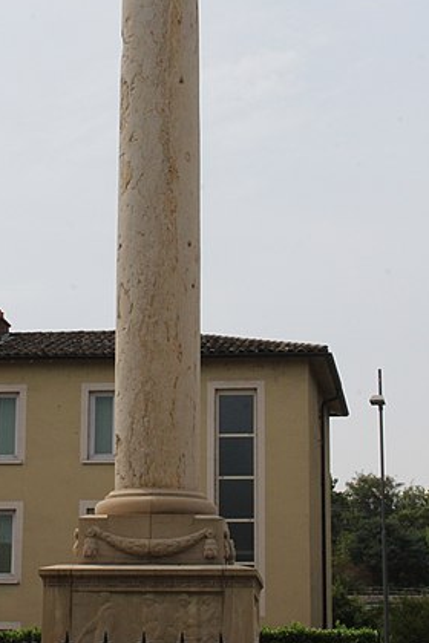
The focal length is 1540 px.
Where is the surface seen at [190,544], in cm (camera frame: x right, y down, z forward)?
(-24, 224, 1565)

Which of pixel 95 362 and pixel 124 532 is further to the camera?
pixel 95 362

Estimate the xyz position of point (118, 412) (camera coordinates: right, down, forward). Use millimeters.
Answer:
(-1018, 966, 16390)

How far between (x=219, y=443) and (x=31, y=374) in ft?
15.5

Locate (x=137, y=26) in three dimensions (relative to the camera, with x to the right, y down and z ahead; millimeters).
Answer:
(-863, -3296, 17033)

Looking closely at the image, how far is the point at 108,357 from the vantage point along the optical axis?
34.4m

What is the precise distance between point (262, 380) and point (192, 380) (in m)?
17.5

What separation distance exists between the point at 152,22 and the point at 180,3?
0.42 metres

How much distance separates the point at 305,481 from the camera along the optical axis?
3322cm

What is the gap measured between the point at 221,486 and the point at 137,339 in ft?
58.0

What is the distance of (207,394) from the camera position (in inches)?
1335

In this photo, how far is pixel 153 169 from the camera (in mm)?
16622

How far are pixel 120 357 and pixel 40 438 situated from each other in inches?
734

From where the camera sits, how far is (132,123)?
55.2 ft

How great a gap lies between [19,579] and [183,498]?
18897 mm

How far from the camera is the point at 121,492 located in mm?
16080

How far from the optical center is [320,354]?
33728 millimetres

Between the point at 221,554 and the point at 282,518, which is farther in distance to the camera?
the point at 282,518

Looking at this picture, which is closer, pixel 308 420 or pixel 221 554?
pixel 221 554

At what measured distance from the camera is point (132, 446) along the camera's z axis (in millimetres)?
16181

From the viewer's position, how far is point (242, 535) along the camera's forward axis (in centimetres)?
3343
